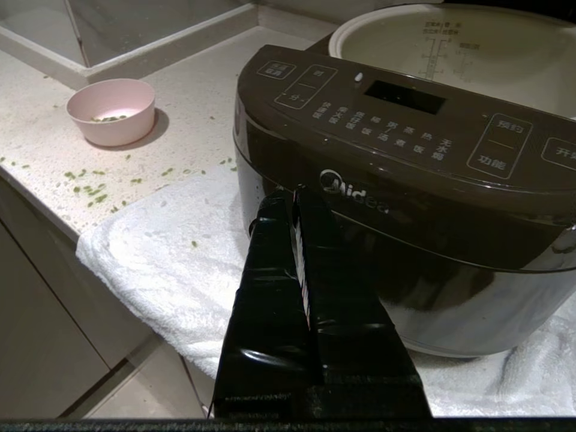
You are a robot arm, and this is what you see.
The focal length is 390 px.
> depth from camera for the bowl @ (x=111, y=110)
about 22.1in
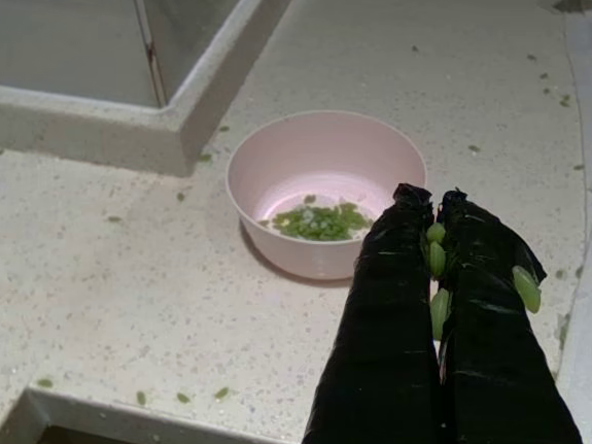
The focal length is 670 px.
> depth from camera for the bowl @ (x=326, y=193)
about 17.4in
